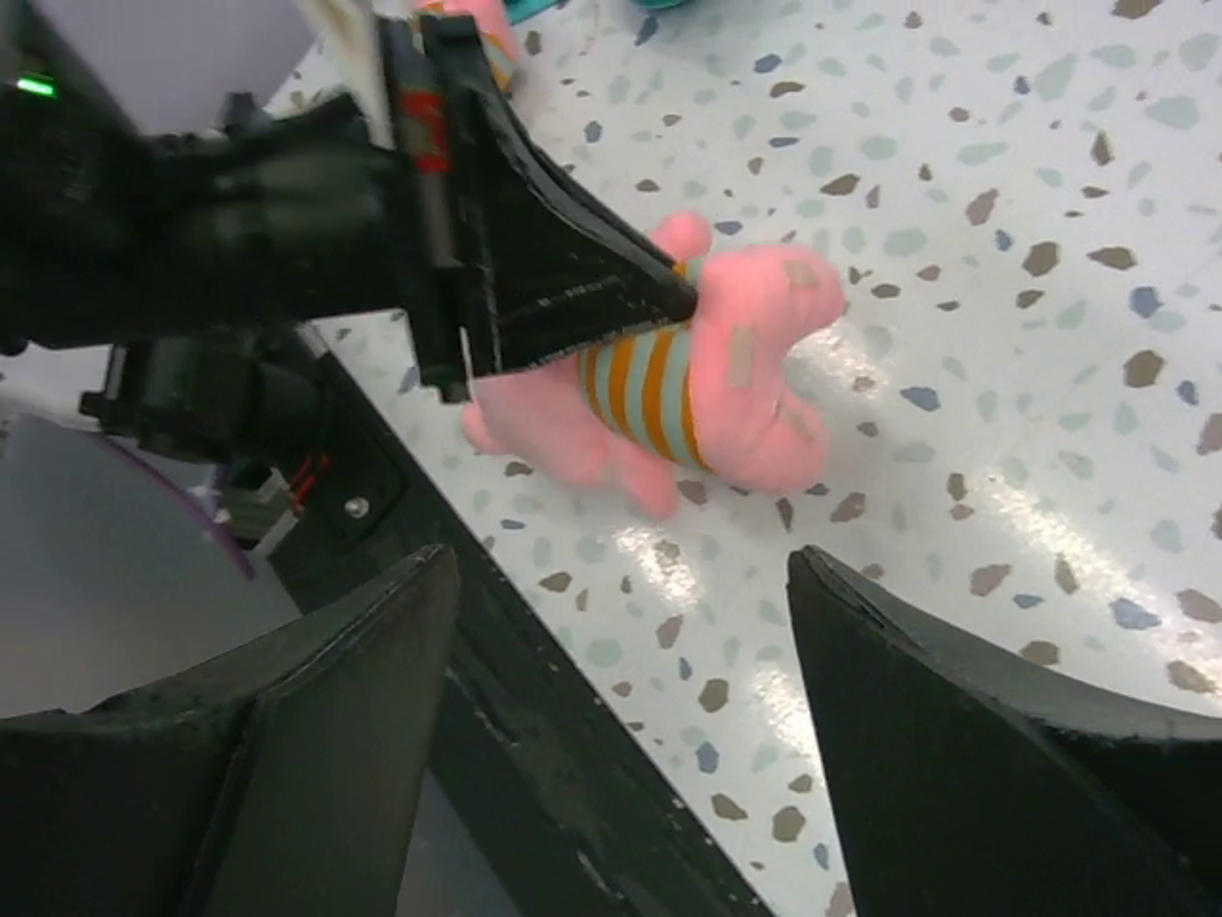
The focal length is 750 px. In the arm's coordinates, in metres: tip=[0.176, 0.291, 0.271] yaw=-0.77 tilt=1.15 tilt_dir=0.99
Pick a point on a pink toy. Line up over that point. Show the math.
Pink toy: pixel (694, 396)
Spot straight below the gripper: (817, 612)
Error right in the image ≈ -0.012 m
Error up in the image ≈ 0.066 m
Image right, in the arm's axes = (cos(yaw), sin(yaw)) = (cos(-0.77), sin(-0.77)) = (0.718, -0.696)
Image up, in the arm's axes = (-sin(yaw), cos(yaw)) = (0.696, 0.718)
Move = error right · image right + error up · image up = -0.012 · (0.718, -0.696) + 0.066 · (0.696, 0.718) = (0.037, 0.056) m
Goal = tip + move = (0.176, 0.291) + (0.037, 0.056) = (0.213, 0.347) m
Distance to move = √(0.037² + 0.056²) = 0.067 m
Already lined up (within 0.02 m)? 0.067 ≥ 0.02, so no
